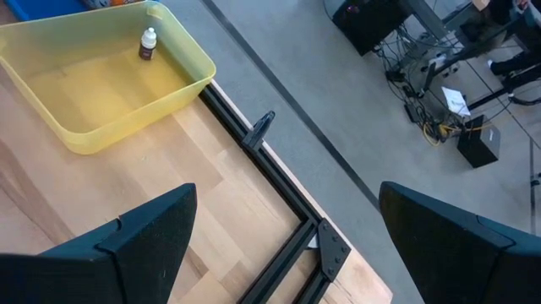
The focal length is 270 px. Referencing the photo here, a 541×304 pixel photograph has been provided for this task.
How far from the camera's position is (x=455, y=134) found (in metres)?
2.639

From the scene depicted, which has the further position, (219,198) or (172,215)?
(219,198)

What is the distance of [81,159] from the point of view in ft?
0.937

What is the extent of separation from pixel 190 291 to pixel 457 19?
289.0cm

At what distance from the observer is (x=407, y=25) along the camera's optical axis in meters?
2.620

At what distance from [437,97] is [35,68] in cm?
321.3

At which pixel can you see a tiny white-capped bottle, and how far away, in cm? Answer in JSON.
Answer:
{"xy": [148, 44], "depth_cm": 35.0}

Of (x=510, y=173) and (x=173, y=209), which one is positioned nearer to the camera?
(x=173, y=209)

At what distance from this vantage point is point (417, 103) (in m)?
2.533

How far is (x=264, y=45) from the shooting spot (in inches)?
73.10

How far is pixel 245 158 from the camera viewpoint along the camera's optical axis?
386 millimetres

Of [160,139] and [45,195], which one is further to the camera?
[160,139]

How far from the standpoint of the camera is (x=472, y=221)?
0.233 ft

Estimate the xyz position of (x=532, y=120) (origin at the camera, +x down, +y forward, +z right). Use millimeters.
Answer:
(-366, 3337, 3249)

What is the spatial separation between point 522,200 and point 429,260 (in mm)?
3603

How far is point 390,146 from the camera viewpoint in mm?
2043

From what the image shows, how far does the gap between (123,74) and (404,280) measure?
5.708 feet

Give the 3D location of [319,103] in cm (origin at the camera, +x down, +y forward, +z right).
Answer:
(-31.9, 187.0, 35.3)
